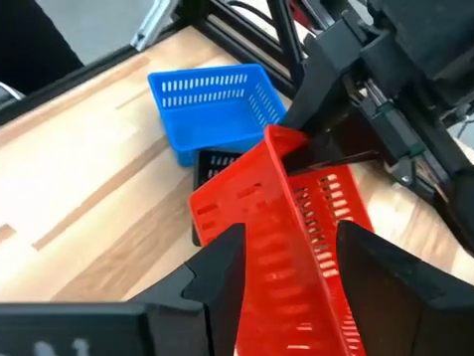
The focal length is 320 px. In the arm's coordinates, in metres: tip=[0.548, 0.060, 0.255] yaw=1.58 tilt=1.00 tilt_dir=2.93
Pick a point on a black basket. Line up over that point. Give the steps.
Black basket: at (213, 159)
Going straight down, the gripper lands at: (261, 264)
Error right in the image ≈ -0.001 m
Error up in the image ≈ 0.179 m
Image right, in the arm's axes = (cos(yaw), sin(yaw)) = (cos(1.58), sin(1.58)) = (-0.009, 1.000)
Image up, in the arm's axes = (-sin(yaw), cos(yaw)) = (-1.000, -0.009)
Move = error right × image right + error up × image up = -0.001 × (-0.009, 1.000) + 0.179 × (-1.000, -0.009) = (-0.179, -0.003) m
Target = tip + move = (0.548, 0.060) + (-0.179, -0.003) = (0.369, 0.057) m
Distance to move = √((-0.179)² + (-0.003)²) = 0.179 m
Lined up before the move (within 0.02 m)? 0.179 ≥ 0.02, so no
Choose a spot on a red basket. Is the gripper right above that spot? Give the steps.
Red basket: at (297, 323)
Going straight down, the gripper lands at: (261, 264)
Error right in the image ≈ 0.017 m
Error up in the image ≈ -0.021 m
Image right, in the arm's axes = (cos(yaw), sin(yaw)) = (cos(1.58), sin(1.58)) = (-0.009, 1.000)
Image up, in the arm's axes = (-sin(yaw), cos(yaw)) = (-1.000, -0.009)
Move = error right × image right + error up × image up = 0.017 × (-0.009, 1.000) + (-0.021) × (-1.000, -0.009) = (0.021, 0.017) m
Target = tip + move = (0.548, 0.060) + (0.021, 0.017) = (0.569, 0.077) m
Distance to move = √(0.021² + 0.017²) = 0.027 m
Lined up (within 0.02 m)? 0.027 ≥ 0.02, so no
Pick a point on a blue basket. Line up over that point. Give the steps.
Blue basket: at (220, 103)
Going straight down, the gripper lands at: (261, 264)
Error right in the image ≈ 0.004 m
Error up in the image ≈ 0.303 m
Image right, in the arm's axes = (cos(yaw), sin(yaw)) = (cos(1.58), sin(1.58)) = (-0.009, 1.000)
Image up, in the arm's axes = (-sin(yaw), cos(yaw)) = (-1.000, -0.009)
Move = error right × image right + error up × image up = 0.004 × (-0.009, 1.000) + 0.303 × (-1.000, -0.009) = (-0.303, 0.001) m
Target = tip + move = (0.548, 0.060) + (-0.303, 0.001) = (0.245, 0.061) m
Distance to move = √((-0.303)² + 0.001²) = 0.303 m
Lined up before the move (within 0.02 m)? 0.303 ≥ 0.02, so no
